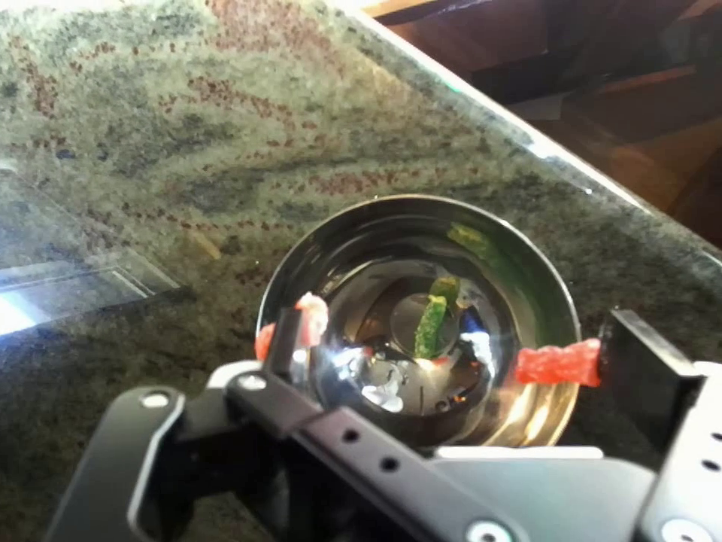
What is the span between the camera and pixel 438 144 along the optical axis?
25.7cm

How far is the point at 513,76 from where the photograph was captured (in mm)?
1027

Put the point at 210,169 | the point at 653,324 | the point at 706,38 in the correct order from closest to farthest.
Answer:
the point at 653,324 → the point at 210,169 → the point at 706,38

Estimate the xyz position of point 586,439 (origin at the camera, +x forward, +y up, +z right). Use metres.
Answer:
(0.258, -0.078, 0.104)

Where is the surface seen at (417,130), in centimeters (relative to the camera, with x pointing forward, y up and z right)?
(25.8, 6.5, 2.6)

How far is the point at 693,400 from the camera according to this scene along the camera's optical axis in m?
0.115

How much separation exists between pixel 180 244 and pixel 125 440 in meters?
0.205

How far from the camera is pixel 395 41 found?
25.9 centimetres

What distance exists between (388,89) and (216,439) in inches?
7.62

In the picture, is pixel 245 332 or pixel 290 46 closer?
pixel 290 46

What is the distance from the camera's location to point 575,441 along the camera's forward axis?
25.9 cm

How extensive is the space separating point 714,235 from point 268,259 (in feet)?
2.302

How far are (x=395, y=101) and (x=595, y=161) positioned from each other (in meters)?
0.908

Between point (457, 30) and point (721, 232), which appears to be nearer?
point (721, 232)

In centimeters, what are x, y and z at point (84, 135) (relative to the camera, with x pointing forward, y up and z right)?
(29.3, 7.3, -14.9)

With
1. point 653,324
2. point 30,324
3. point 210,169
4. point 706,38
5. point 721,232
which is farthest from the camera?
point 706,38

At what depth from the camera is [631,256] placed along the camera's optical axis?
24.5cm

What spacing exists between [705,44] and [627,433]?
3.207 ft

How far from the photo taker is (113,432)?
9.8cm

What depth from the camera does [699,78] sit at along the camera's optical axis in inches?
38.90

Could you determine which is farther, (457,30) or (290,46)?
(457,30)

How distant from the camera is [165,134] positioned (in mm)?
283

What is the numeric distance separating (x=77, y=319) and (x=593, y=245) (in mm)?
273
